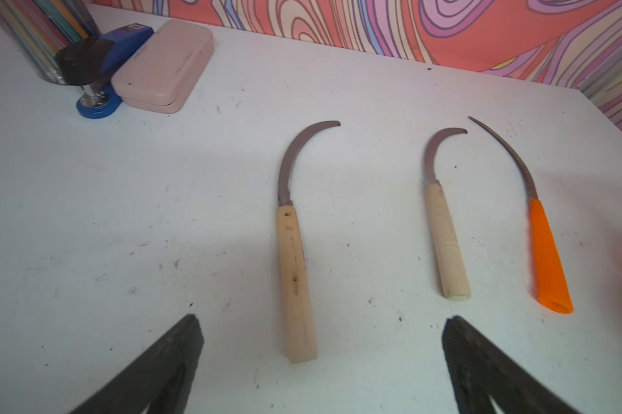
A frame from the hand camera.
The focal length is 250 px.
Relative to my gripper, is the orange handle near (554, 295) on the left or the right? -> right
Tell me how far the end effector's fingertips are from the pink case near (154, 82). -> 32.5 centimetres
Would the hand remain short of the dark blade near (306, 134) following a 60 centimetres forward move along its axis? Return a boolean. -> false
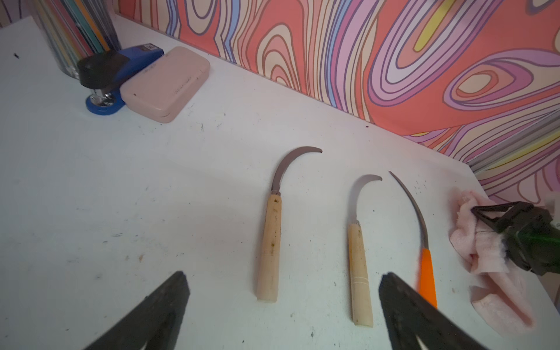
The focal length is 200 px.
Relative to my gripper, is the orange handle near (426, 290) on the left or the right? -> right
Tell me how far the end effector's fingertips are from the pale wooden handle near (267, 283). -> 15.2 centimetres
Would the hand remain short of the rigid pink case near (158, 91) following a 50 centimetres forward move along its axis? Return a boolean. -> false
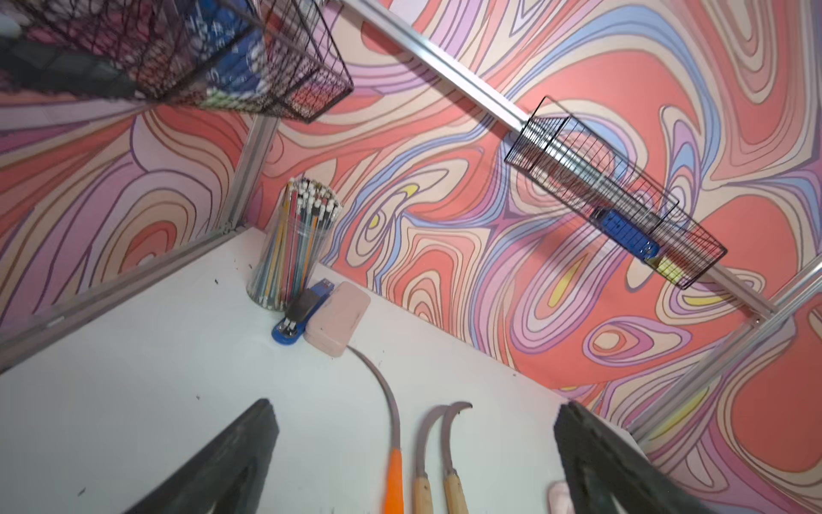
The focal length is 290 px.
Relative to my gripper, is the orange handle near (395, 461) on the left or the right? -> left
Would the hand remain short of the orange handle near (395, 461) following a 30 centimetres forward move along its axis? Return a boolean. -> false
